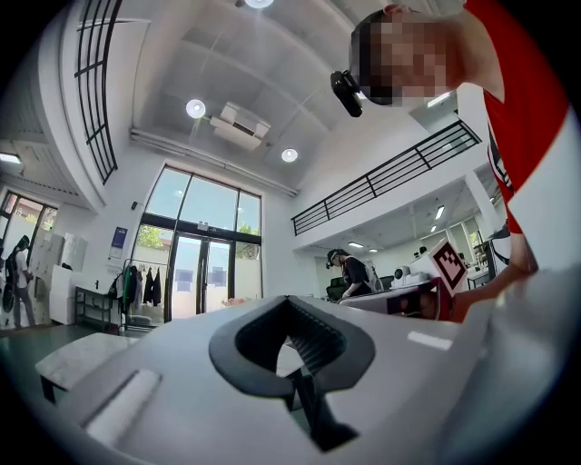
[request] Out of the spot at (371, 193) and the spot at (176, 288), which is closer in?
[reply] spot at (176, 288)
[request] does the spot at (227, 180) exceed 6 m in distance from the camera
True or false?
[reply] false
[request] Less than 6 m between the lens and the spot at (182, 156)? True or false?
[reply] true
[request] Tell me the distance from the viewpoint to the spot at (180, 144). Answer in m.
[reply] 2.84
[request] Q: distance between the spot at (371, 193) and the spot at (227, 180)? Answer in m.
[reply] 4.45
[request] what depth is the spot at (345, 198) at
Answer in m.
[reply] 3.91
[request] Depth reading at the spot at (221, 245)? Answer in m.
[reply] 3.65
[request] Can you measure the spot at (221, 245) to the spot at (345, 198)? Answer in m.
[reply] 3.88
